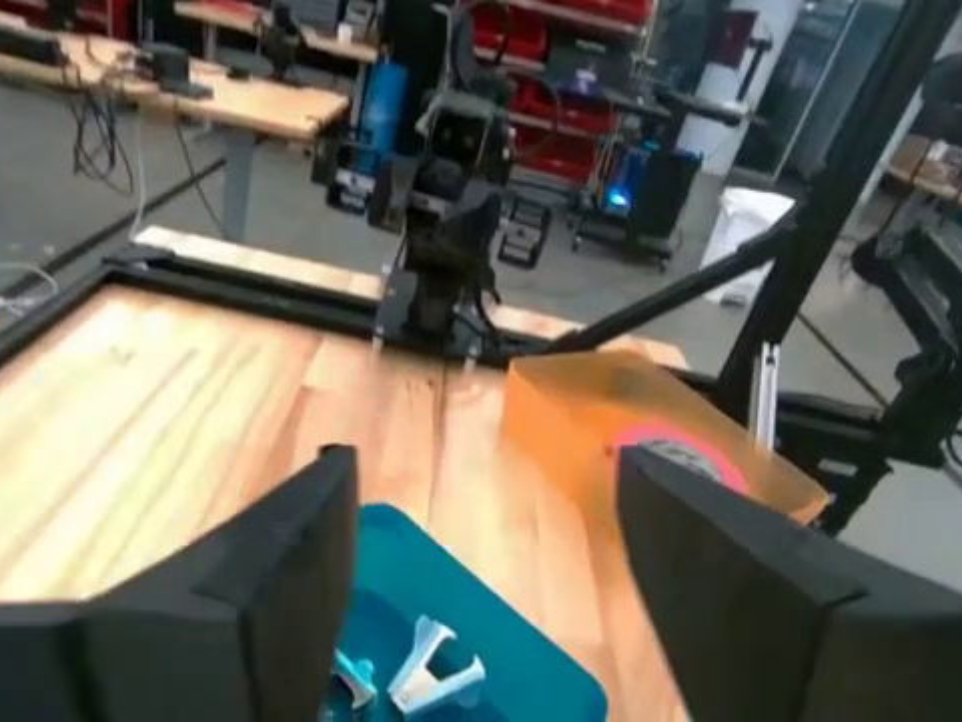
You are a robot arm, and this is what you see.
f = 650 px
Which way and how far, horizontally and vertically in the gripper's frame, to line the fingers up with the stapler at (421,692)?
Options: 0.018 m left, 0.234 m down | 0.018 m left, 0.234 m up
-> 0.018 m left, 0.234 m down
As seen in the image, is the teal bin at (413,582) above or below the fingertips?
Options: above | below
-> below
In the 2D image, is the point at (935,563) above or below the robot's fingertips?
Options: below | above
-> below
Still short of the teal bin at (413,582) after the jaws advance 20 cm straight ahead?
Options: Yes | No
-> Yes
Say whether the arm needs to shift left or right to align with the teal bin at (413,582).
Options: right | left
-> left
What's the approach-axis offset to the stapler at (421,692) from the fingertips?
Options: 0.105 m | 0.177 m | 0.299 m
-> 0.177 m
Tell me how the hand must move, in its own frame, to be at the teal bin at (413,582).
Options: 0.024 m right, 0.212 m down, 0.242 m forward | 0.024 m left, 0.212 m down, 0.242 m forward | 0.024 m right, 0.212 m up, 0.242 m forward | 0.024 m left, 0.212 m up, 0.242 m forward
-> 0.024 m left, 0.212 m down, 0.242 m forward
